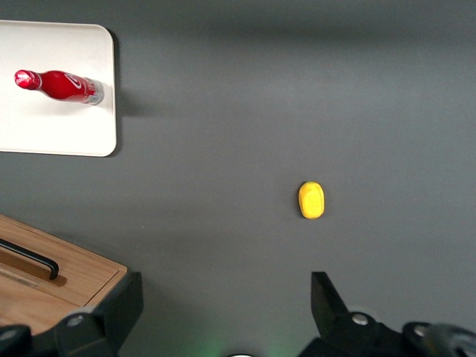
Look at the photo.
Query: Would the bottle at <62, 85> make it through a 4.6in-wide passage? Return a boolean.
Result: True
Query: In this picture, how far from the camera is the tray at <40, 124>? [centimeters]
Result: 61.6cm.
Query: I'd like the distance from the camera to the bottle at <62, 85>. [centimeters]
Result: 47.6cm.
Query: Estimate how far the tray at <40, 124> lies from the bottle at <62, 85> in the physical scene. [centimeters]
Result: 19.9cm.
